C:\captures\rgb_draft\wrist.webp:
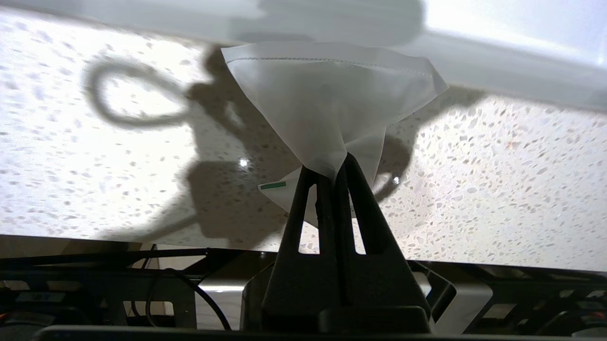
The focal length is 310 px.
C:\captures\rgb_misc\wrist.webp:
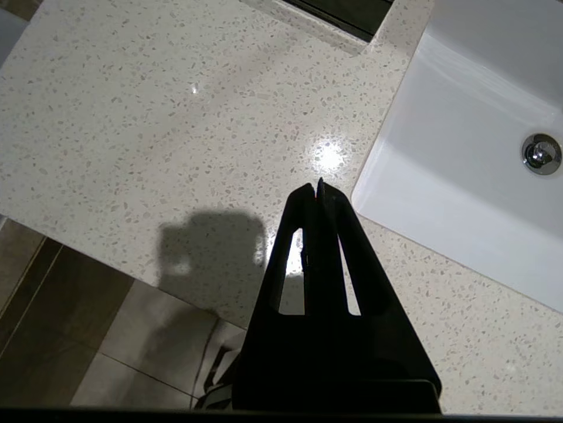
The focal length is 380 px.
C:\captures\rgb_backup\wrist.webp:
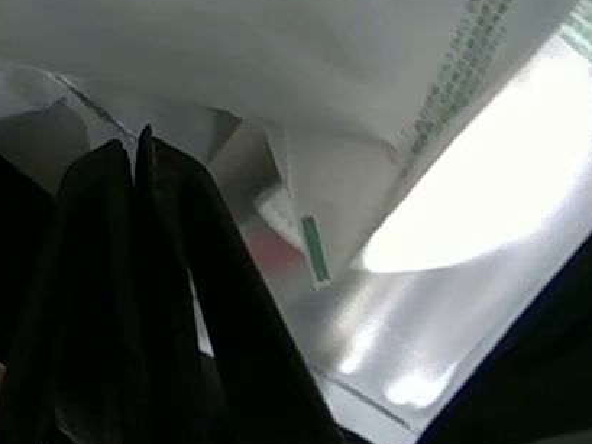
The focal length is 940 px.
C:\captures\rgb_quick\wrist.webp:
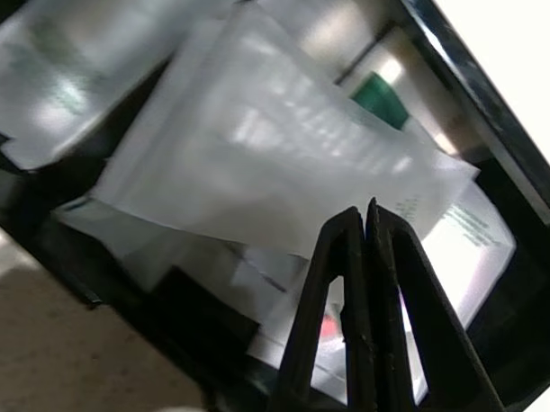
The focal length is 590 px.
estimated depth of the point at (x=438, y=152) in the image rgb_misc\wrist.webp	49.6 centimetres
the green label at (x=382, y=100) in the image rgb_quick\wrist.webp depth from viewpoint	18.6 centimetres
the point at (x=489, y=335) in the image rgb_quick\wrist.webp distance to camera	21.7 centimetres
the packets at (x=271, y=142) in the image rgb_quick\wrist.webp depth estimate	17.2 centimetres
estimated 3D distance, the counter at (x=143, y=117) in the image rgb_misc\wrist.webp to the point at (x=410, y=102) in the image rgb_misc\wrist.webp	33.6 centimetres
